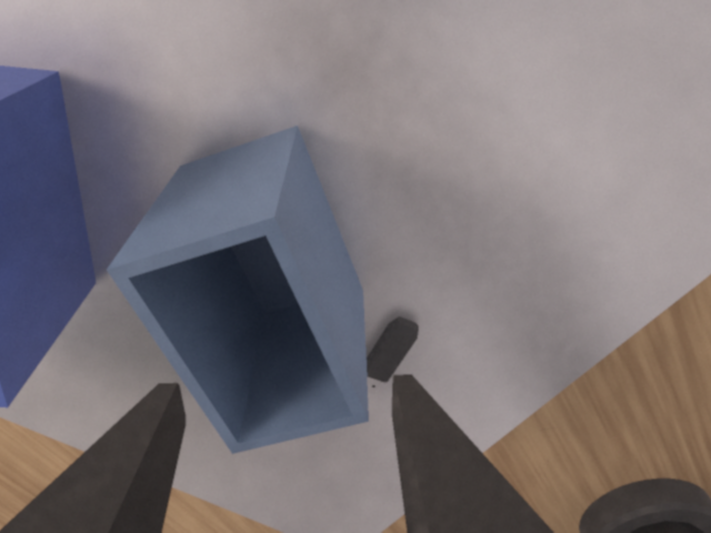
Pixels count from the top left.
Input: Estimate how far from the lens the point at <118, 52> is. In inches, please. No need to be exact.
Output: That's 9 in.
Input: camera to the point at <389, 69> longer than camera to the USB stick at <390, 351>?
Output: no
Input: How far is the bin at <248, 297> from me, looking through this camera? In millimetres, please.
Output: That's 264 mm.
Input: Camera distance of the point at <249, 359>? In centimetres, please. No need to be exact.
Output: Close to 24 cm.
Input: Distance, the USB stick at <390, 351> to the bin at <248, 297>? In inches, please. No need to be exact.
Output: 3 in or so.
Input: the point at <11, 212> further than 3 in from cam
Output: yes
